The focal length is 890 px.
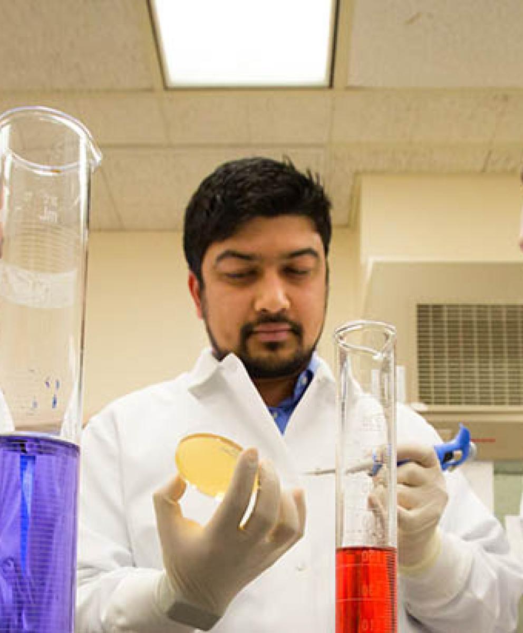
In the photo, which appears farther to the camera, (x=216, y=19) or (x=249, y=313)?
(x=216, y=19)

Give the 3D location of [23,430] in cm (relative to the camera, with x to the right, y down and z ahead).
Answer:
(-16, 8, 59)

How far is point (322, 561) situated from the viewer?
4.42 feet

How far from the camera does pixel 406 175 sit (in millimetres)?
3248

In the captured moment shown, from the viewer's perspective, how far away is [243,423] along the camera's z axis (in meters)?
1.55

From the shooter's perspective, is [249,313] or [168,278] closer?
[249,313]

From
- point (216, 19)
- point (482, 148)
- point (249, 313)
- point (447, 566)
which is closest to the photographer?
point (447, 566)

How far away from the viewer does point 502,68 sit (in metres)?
2.60

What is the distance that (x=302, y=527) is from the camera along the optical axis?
930 mm

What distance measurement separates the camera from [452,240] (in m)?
3.17

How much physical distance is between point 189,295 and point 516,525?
1.91 meters

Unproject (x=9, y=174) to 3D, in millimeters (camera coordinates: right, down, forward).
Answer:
(-187, -105, 656)

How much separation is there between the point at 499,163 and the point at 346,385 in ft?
8.67

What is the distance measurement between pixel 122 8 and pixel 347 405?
6.29ft

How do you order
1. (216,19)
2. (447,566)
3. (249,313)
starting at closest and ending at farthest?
(447,566), (249,313), (216,19)

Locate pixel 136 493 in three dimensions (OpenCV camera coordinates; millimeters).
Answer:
(-205, 290, 1451)

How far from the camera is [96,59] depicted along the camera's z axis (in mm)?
2562

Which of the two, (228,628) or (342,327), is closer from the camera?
(342,327)

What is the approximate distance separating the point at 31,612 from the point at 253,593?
0.84 metres

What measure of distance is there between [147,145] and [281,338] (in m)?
1.70

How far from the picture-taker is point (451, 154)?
10.2ft

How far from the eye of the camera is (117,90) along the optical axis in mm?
2732

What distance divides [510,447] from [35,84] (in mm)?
1740
